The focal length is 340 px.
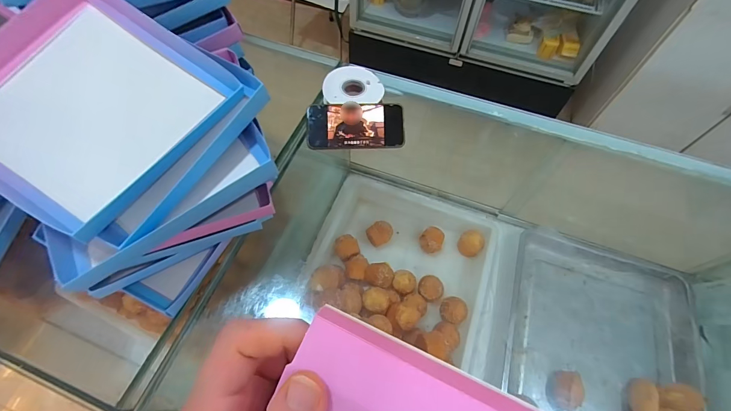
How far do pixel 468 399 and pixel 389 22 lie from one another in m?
1.923

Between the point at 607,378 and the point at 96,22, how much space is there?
3.494ft

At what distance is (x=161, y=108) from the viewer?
48.4 centimetres

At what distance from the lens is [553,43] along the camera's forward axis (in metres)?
1.572

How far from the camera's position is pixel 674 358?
2.413ft

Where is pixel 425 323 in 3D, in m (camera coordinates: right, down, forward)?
(0.134, 0.265, 0.766)

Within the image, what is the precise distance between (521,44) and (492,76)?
0.188 m

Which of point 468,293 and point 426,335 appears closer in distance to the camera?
point 426,335

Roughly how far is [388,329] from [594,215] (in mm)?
1005

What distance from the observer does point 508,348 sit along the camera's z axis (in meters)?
0.707

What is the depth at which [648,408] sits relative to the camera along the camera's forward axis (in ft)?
2.198

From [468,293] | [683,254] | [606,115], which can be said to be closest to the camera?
[468,293]

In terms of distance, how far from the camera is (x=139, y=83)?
456mm

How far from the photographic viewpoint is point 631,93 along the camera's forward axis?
1.559 meters

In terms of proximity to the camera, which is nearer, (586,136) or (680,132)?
(586,136)

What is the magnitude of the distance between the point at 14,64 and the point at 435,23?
1.715 meters

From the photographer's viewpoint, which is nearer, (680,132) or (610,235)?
(610,235)

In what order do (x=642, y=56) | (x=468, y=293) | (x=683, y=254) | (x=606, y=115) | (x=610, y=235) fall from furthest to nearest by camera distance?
(x=606, y=115), (x=642, y=56), (x=610, y=235), (x=683, y=254), (x=468, y=293)

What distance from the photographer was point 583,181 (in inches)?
49.15

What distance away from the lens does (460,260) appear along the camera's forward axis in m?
0.829

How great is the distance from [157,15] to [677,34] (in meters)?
1.781

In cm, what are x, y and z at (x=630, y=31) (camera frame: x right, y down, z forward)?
(118.7, -77.7, 153.0)

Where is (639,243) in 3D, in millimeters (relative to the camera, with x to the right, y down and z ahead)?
(901, 124, 1124)
